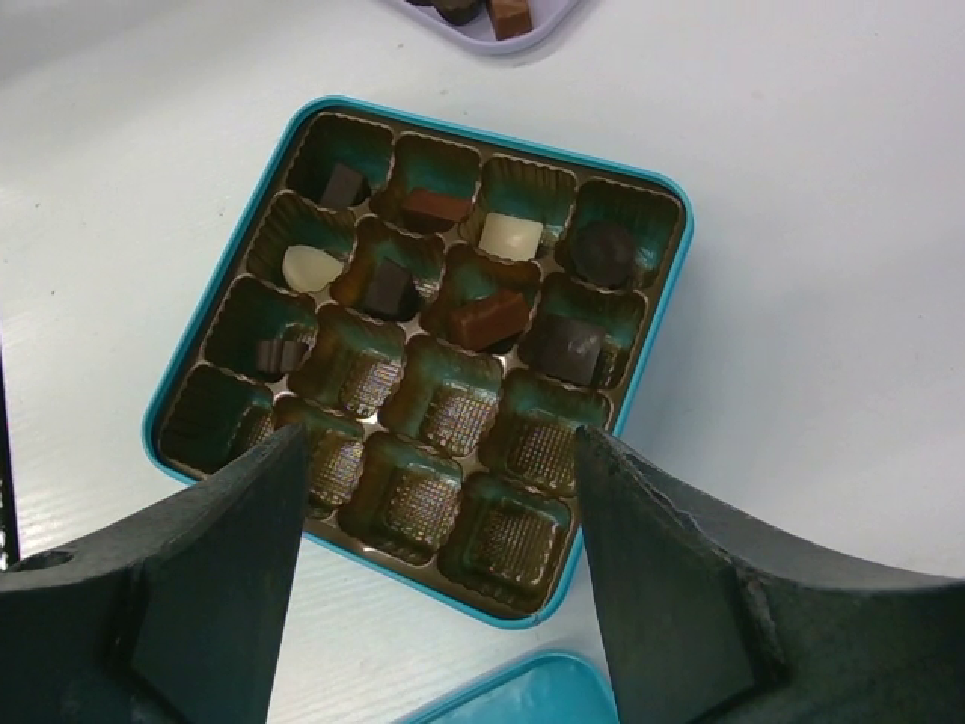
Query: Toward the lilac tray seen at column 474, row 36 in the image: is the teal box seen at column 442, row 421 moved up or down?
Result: up
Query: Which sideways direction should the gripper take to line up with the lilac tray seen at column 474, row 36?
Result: right
